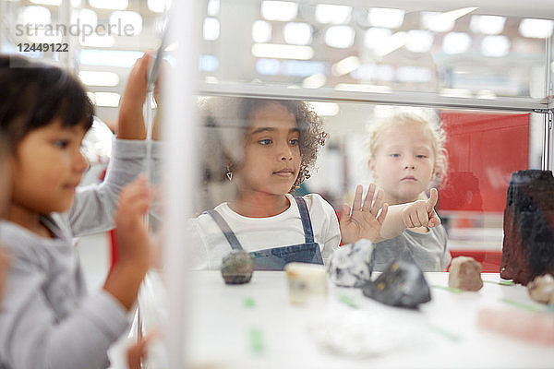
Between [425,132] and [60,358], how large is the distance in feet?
2.86

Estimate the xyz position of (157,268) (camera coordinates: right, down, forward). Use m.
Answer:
(-0.14, 0.10, 0.62)

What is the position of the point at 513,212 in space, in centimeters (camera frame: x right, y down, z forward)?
(46, 5, 106)

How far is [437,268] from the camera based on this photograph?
3.68 ft

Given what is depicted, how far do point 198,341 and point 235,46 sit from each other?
644 mm

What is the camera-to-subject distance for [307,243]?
1.12 meters

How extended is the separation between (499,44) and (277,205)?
0.56m

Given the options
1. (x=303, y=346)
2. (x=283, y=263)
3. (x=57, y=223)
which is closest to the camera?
(x=303, y=346)

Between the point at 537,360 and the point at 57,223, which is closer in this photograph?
the point at 537,360

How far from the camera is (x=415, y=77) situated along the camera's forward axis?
3.77 feet

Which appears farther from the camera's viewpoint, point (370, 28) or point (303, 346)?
point (370, 28)

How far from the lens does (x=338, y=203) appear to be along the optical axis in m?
1.16

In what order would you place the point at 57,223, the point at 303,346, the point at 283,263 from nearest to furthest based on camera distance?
the point at 303,346
the point at 57,223
the point at 283,263

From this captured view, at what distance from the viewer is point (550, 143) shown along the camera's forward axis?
3.87 ft

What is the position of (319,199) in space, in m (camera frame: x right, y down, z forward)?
(0.09, 0.03, 1.15)

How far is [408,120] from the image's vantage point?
1178 millimetres

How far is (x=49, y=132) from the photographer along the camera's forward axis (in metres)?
0.64

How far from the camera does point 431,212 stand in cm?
121

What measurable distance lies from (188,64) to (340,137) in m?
0.69

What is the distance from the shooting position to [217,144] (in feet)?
3.62

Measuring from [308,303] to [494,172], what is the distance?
68 centimetres

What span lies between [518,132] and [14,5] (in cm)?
101

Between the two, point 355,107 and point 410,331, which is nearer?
point 410,331
